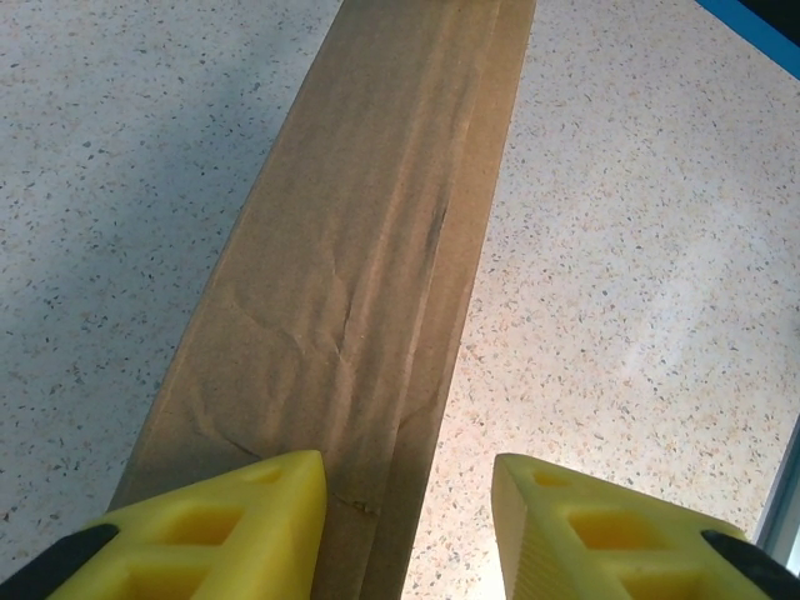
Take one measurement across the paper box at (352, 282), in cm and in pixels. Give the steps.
Real size: about 5.9 cm
Endpoints: (224, 252), (466, 310)
Size in pixels = sqrt((466 - 224)^2 + (310 - 252)^2) = 249 px
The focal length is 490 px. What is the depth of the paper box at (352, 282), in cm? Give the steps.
Distance = focal length * real size / size in pixels = 490 * 5.9 / 249 = 11.6 cm
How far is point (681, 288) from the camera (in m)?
0.34
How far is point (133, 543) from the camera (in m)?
0.06
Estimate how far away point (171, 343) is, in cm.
25.4
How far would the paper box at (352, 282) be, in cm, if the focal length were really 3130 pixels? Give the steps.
Distance = focal length * real size / size in pixels = 3130 * 5.9 / 249 = 74.2 cm
